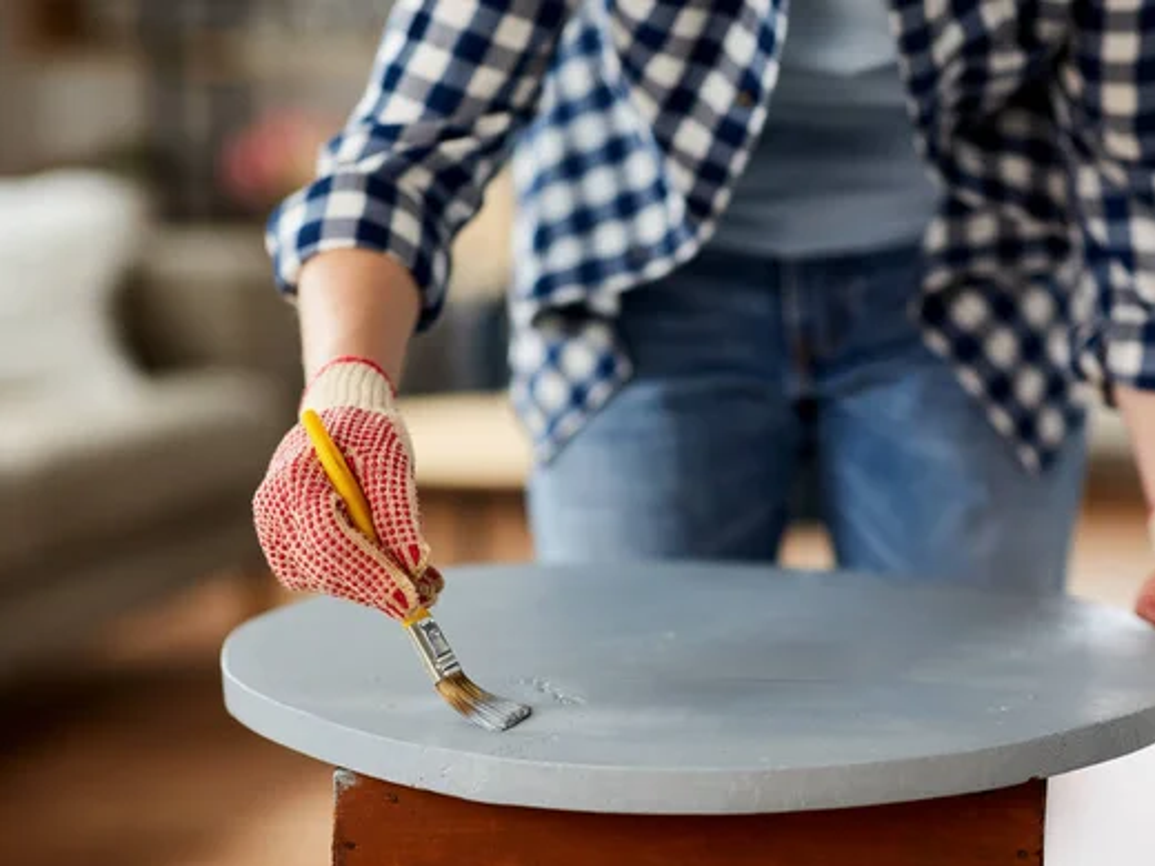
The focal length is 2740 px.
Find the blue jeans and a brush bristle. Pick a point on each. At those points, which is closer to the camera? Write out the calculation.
Blue jeans: pixel (787, 418), depth ≈ 190.0 cm
Brush bristle: pixel (480, 705), depth ≈ 139.9 cm
Compare the depths: 139.9 < 190.0
Closer: brush bristle
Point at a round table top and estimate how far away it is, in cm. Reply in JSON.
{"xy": [716, 691], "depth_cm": 145.6}
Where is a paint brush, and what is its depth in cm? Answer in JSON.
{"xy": [418, 616], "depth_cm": 143.1}
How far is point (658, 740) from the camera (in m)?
1.360
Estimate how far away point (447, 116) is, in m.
1.707
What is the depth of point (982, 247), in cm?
189.8
